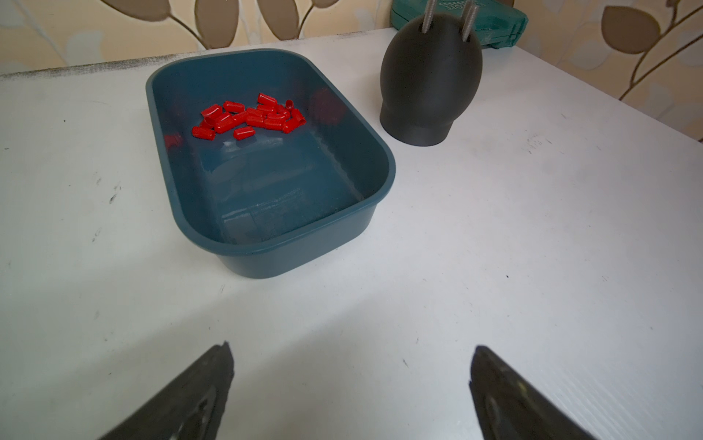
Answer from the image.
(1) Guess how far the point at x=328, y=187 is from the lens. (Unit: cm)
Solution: 26.4cm
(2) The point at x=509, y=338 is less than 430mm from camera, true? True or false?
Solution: true
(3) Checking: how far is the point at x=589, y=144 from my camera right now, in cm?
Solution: 36.7cm
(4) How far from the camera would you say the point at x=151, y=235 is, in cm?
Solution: 21.4cm
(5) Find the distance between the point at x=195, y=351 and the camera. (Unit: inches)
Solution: 6.7in
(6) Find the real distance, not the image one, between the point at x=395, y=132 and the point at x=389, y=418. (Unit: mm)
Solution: 283mm
